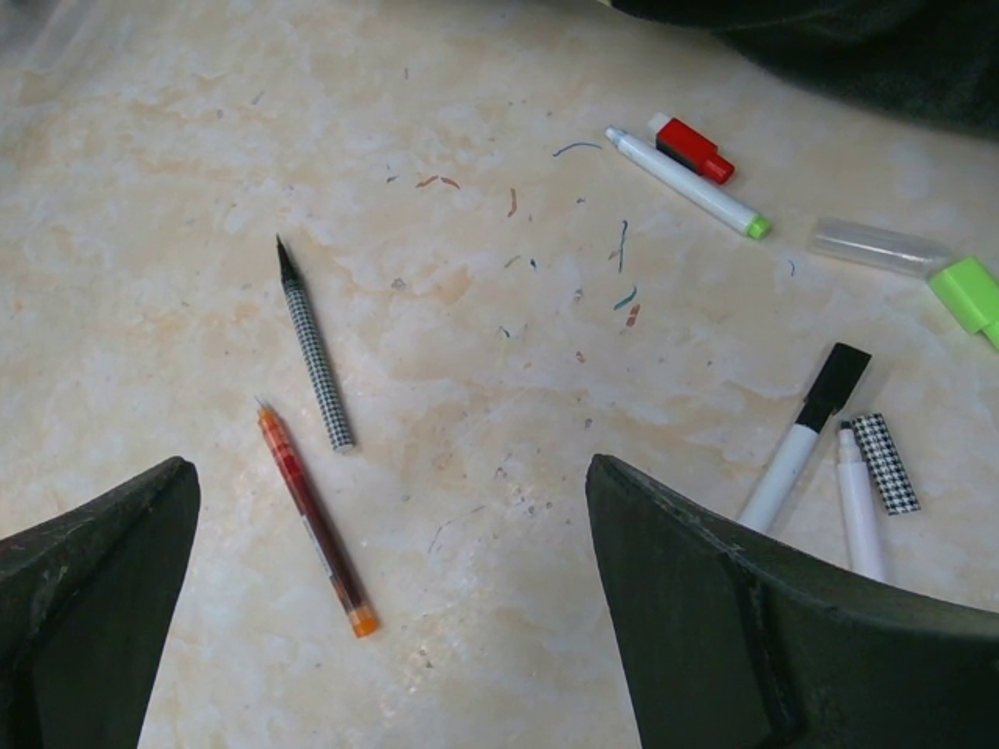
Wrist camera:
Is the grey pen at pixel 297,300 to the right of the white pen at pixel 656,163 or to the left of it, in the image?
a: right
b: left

b

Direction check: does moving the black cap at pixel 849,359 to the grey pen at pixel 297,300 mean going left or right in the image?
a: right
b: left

b

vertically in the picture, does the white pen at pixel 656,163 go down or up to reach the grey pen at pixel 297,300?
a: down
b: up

a

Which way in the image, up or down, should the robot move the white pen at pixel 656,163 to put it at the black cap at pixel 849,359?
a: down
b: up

a

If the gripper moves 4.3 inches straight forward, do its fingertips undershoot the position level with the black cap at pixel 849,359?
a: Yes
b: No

b

